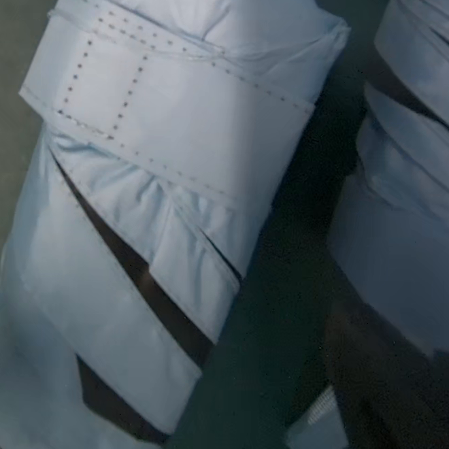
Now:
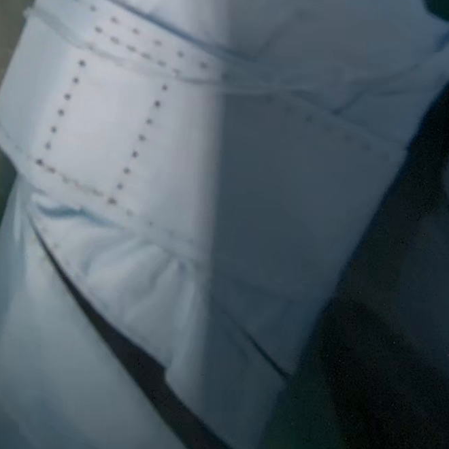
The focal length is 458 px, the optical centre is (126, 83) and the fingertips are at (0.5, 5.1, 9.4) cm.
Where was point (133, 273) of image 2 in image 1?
[125, 190]
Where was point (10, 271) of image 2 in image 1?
[37, 195]
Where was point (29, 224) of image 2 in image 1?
[52, 158]
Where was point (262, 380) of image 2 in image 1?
[218, 272]
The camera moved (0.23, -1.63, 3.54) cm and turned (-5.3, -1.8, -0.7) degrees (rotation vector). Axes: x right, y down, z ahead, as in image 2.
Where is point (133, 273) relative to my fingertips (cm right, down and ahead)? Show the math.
In image 1: (125, 190)
Lens distortion: small
With the camera's turn undone = (125, 190) rotated by (5.3, 1.8, 0.7) degrees = (138, 146)
Parallax in y = 146 - 273 = -127 px
Pixels from centre = 146 - 83 = 63 px
Depth = (focal length * move down - pixels from centre * move ahead) / parallax = (458 * (-1.63) - 63 * 3.54) / (-127) = (-746.54 - 223.02) / (-127) = -969.56 / (-127) = 7.6 cm
Right of the camera ~ 0.1 cm
Down from the camera ~ 3.0 cm
From the fingertips = (right, down, depth) - fingertips = (0.1, 3.0, 7.6) - (0.5, 5.1, 9.4) = (-0.4, -2.1, -1.8) cm
If I closed now, would that point be between the fingertips? no
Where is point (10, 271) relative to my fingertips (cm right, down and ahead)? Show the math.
In image 1: (37, 195)
Lens distortion: small
With the camera's turn undone = (37, 195) rotated by (5.3, 1.8, 0.7) degrees = (52, 150)
Parallax in y = 150 - 271 = -121 px
Pixels from centre = 150 - 83 = 67 px
Depth = (focal length * move down - pixels from centre * move ahead) / parallax = (458 * (-1.63) - 67 * 3.54) / (-121) = (-746.54 - 237.18) / (-121) = -983.72 / (-121) = 8.1 cm
Right of the camera ~ -2.1 cm
Down from the camera ~ 3.1 cm
From the fingertips = (right, down, depth) - fingertips = (-2.1, 3.1, 8.1) - (0.5, 5.1, 9.4) = (-2.6, -2.0, -1.3) cm
If I closed now, would that point be between the fingertips? no
